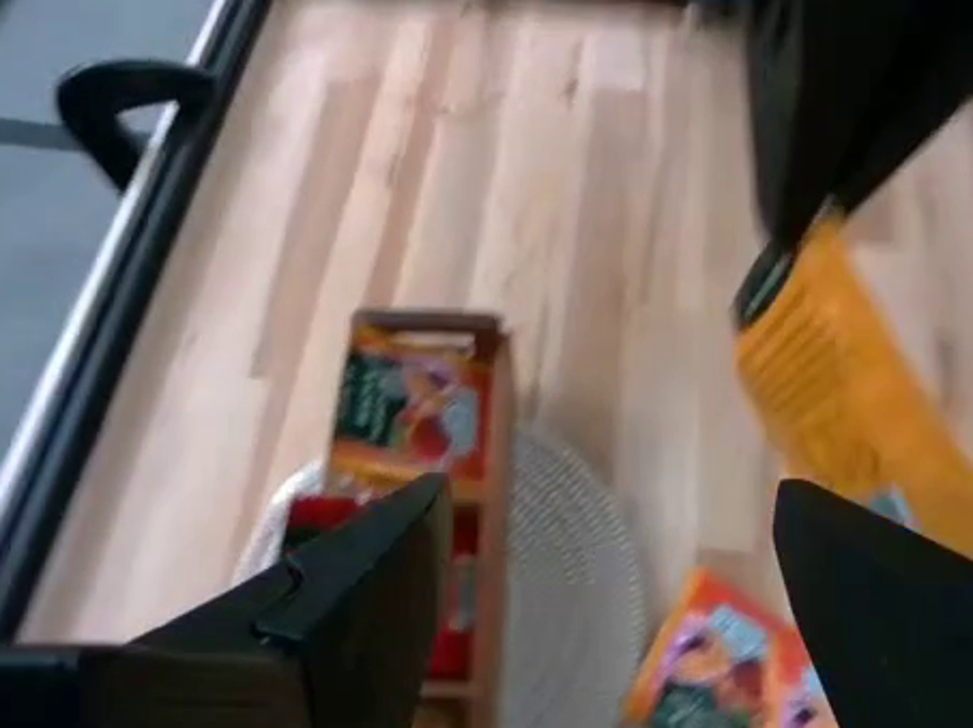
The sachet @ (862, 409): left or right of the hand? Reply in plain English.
That's right.

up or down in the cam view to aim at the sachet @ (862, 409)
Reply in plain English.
The gripper should go up.

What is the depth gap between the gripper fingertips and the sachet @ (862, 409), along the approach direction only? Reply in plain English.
It's 1.7 centimeters.

